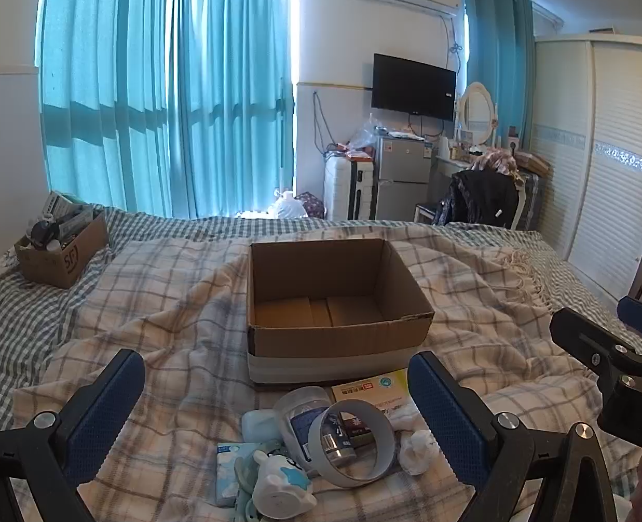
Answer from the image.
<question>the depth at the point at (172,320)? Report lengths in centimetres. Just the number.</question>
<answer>43.6</answer>
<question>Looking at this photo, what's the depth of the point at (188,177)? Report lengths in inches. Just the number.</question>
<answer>89.9</answer>
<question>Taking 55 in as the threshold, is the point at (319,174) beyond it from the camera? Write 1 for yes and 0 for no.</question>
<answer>1</answer>
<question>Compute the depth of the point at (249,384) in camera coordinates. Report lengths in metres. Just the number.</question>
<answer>0.374</answer>
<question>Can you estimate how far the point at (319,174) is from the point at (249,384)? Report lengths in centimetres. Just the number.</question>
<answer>222.9</answer>
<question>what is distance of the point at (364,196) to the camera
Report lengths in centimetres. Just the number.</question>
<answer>213.0</answer>
